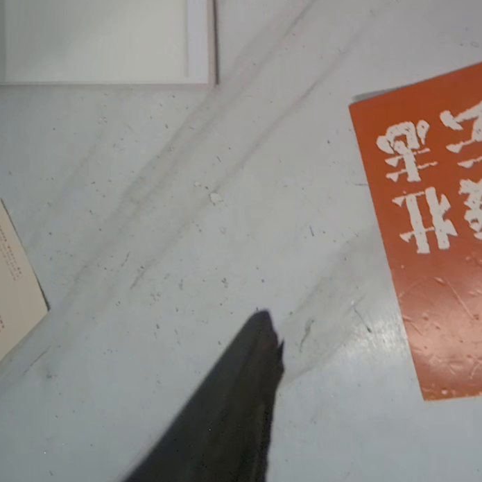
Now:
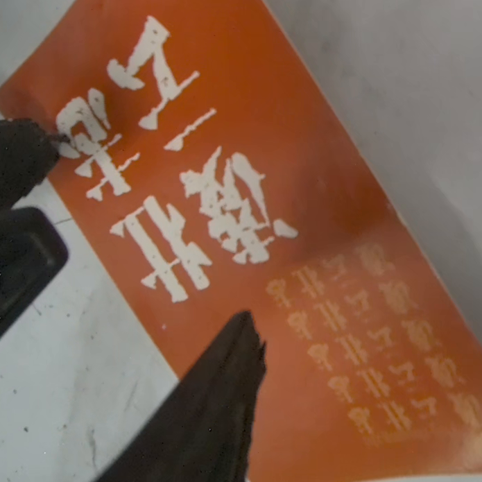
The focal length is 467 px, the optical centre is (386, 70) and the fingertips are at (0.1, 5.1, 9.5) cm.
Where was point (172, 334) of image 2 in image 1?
[406, 272]
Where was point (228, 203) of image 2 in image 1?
out of view
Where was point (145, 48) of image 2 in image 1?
[474, 112]
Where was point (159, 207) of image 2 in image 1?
[435, 195]
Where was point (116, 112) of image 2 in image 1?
[433, 136]
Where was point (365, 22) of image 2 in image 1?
out of view
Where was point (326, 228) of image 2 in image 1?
out of view
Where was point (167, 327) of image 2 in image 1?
[405, 267]
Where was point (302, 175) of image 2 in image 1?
out of view
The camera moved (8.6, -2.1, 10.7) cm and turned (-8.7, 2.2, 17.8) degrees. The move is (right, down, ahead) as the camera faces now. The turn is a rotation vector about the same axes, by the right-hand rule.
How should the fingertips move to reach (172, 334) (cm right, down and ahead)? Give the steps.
In image 1: (406, 272)
Lens distortion: small
With the camera's turn undone = (406, 272) rotated by (8.7, -2.2, -17.8) degrees = (435, 181)
Shift in x = 435 − 172 = 263 px
Pixels from centre = 435 − 386 = 49 px
Depth = (focal length × move right − pixels from centre × move ahead) ÷ shift = (467 × 8.6 − 49 × 10.7) ÷ 263 = (4016.2 − 524.3) ÷ 263 = 3491.9 ÷ 263 = 13.3 cm
Right of the camera ≈ -6.1 cm
Down from the camera ≈ 7.0 cm
From the fingertips = (right, down, depth) − fingertips = (-6.1, 7.0, 13.3) − (0.1, 5.1, 9.5) = (-6.2, 1.9, 3.8) cm
Between the fingers? no
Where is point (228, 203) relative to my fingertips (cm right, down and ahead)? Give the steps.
In image 1: out of view, so can't triangulate
Estimated depth ≈ 11.6 cm
Right of the camera ≈ -3.9 cm
Down from the camera ≈ 3.1 cm
From the fingertips = (right, down, depth) − fingertips = (-3.9, 3.1, 11.6) − (0.1, 5.1, 9.5) = (-4.0, -2.0, 2.1) cm
Between the fingers? no
